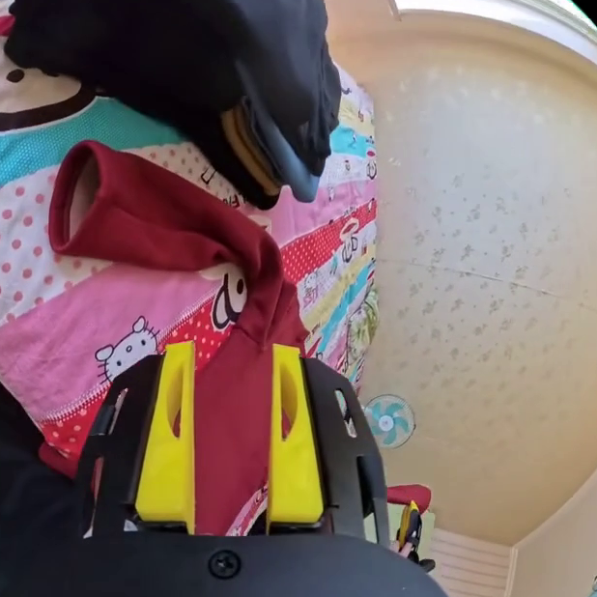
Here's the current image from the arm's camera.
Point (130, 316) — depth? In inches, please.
9.6in
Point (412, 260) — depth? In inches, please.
58.5in
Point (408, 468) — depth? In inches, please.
81.8in
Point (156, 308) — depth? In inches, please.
11.0in
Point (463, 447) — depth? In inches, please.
69.7in
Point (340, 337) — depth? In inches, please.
45.5in
